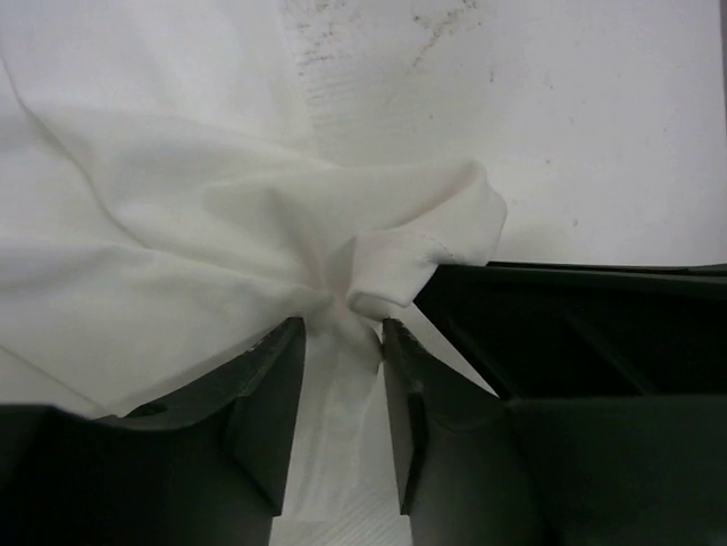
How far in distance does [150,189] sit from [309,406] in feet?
0.31

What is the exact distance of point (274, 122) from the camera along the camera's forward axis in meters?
0.16

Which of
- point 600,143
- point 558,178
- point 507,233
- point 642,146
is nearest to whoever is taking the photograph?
point 507,233

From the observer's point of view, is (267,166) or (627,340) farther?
(267,166)

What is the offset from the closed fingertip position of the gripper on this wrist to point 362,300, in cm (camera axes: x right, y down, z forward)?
(0.7, -1.1, -2.5)

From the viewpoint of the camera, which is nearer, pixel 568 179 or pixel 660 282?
pixel 660 282

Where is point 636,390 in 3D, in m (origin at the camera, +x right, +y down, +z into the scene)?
(0.063, 0.025, 0.098)

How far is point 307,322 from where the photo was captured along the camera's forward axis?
0.527ft

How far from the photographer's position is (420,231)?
120 mm

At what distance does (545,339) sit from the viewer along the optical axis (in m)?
0.11

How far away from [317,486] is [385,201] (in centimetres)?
11.2

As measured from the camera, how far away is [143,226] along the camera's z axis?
0.13 metres

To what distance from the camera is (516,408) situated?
0.04 meters

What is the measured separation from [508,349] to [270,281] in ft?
0.26

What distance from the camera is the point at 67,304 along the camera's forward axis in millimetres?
130

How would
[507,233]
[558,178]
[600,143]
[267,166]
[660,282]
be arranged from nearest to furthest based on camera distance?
1. [660,282]
2. [267,166]
3. [507,233]
4. [558,178]
5. [600,143]

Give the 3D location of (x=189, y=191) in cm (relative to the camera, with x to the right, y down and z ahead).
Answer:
(-5.3, -2.8, 14.1)

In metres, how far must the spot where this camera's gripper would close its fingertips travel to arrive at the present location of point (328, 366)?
0.03

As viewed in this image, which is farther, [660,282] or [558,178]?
[558,178]

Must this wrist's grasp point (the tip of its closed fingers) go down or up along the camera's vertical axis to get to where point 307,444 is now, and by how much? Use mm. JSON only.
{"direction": "down", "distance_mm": 46}

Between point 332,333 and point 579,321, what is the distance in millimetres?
87

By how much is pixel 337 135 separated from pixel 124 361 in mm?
111

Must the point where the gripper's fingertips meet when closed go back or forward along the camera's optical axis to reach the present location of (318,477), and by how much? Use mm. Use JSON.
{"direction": "forward", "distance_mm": 22}

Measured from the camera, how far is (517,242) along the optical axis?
0.24m

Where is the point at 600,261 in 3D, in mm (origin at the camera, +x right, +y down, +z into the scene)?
(159, -12, 285)

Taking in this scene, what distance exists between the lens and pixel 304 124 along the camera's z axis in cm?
16.6

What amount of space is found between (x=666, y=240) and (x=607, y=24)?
163 millimetres
